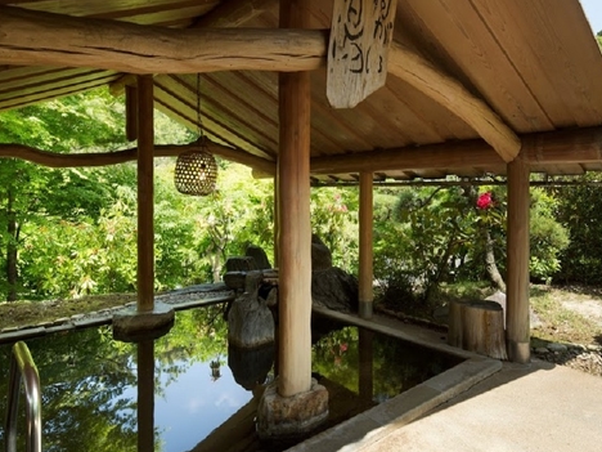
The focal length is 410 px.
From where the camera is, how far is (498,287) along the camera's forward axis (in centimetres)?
710

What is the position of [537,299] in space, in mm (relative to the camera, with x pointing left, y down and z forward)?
(-3997, 1242, 6613)

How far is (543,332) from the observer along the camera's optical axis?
5122mm

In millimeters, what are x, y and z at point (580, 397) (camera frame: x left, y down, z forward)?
(-2477, 1515, 3411)

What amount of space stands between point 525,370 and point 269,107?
14.3 ft

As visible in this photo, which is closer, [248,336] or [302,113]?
[302,113]

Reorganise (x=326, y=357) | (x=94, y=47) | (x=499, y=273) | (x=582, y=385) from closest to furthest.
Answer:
(x=94, y=47)
(x=582, y=385)
(x=326, y=357)
(x=499, y=273)

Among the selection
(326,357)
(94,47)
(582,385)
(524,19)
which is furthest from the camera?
(326,357)

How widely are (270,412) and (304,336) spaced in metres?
0.61

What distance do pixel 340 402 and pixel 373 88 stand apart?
105 inches

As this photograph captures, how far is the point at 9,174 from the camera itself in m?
8.20

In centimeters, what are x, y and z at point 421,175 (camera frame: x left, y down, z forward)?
(-197, -81, 656)

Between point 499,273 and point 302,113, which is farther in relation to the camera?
point 499,273

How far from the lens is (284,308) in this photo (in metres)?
3.08

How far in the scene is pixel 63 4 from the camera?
9.38 ft

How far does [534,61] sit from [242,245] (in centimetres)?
819

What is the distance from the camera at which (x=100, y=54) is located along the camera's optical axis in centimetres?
197

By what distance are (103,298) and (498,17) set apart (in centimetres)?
718

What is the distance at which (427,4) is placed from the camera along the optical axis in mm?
2940

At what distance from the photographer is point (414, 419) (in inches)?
123

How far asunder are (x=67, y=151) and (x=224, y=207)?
3378 mm

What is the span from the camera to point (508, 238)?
13.8 ft

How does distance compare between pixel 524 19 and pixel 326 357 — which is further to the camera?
pixel 326 357
